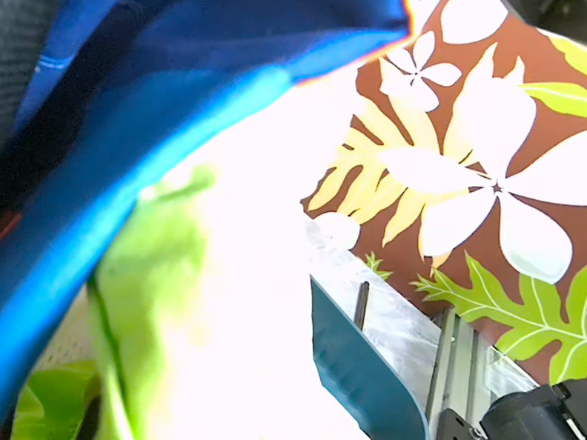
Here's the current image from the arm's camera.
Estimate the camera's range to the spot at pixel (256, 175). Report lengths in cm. I'd estimate 6.6 cm.
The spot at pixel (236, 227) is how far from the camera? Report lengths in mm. I'd say 63 mm.
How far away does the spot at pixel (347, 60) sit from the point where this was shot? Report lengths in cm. Depth: 7.0 cm.
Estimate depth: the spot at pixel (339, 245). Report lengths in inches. Roughly 33.1 in.
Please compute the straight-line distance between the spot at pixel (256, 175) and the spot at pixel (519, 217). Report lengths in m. Estimated: 0.794 m.
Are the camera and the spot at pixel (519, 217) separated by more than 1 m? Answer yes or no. no
